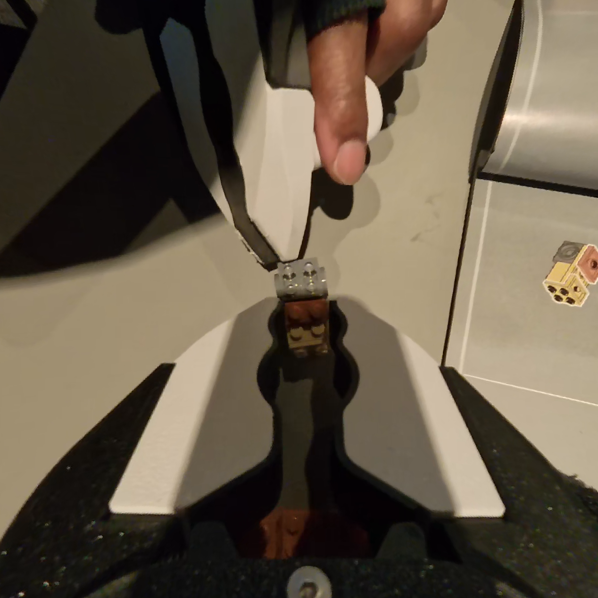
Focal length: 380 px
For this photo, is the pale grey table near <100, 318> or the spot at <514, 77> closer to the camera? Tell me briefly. The spot at <514, 77>, by the look of it.
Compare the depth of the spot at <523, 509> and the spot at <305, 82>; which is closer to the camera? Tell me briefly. The spot at <523, 509> is in front.
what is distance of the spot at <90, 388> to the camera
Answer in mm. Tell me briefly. It's roughly 161 millimeters from the lens.
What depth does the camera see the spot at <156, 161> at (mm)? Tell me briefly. 195 millimeters or so.
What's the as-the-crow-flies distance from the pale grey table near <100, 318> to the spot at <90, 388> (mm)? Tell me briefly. Somewhere around 31 millimeters.
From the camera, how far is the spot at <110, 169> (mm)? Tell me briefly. I'd estimate 196 millimeters.
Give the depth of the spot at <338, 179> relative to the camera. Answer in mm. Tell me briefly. 133 millimeters from the camera.
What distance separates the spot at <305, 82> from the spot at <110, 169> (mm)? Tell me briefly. The distance is about 123 millimeters.
